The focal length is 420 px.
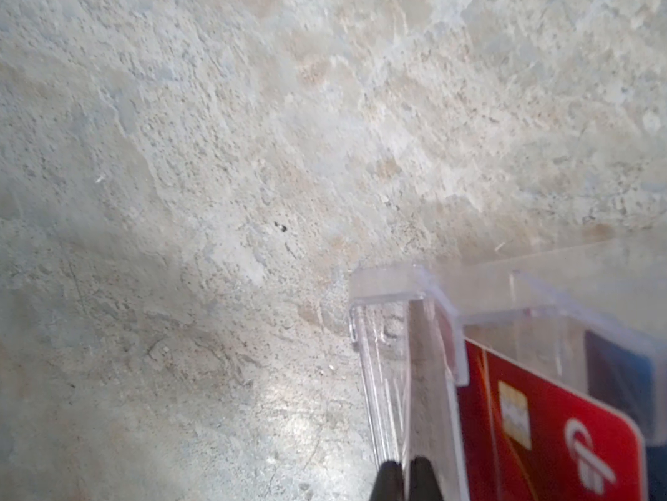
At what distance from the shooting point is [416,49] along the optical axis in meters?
0.119

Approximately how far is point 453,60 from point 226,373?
11.8 cm

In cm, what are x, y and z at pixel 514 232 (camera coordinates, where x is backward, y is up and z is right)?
(-12.0, 0.5, 5.5)

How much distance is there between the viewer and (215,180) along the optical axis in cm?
14.0

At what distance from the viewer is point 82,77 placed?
0.144 metres

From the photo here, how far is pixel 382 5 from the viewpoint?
0.119m

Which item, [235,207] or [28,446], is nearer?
[235,207]

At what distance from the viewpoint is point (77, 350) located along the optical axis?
161 mm

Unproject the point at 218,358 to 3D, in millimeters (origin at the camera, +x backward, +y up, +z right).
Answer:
(-149, -34, -37)

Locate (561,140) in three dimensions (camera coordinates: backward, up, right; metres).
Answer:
(-0.113, 0.030, 0.066)

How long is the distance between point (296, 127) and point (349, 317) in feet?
0.189

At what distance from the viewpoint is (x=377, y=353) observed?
0.446ft

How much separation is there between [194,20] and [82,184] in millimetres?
62

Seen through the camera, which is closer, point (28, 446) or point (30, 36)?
point (30, 36)

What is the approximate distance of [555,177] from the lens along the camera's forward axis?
0.115 metres

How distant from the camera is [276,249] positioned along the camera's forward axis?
13.9cm

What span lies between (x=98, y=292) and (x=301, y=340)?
0.232 ft

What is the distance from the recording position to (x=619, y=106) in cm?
10.8

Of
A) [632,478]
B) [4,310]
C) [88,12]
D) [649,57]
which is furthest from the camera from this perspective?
[4,310]

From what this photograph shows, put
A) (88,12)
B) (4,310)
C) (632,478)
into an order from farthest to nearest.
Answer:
1. (4,310)
2. (88,12)
3. (632,478)

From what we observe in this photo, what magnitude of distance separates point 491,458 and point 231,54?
0.412 feet

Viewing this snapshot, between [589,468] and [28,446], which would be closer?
[589,468]
